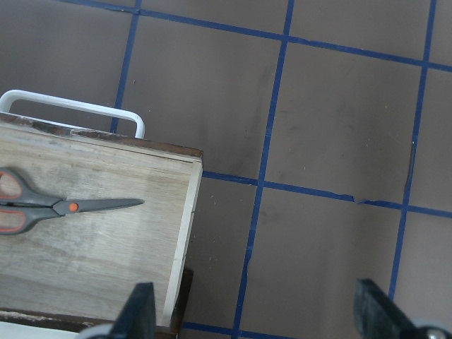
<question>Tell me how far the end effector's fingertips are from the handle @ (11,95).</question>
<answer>approximately 36.3 cm</answer>
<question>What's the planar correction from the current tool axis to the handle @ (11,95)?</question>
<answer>26.0 cm left; 12.0 cm up</answer>
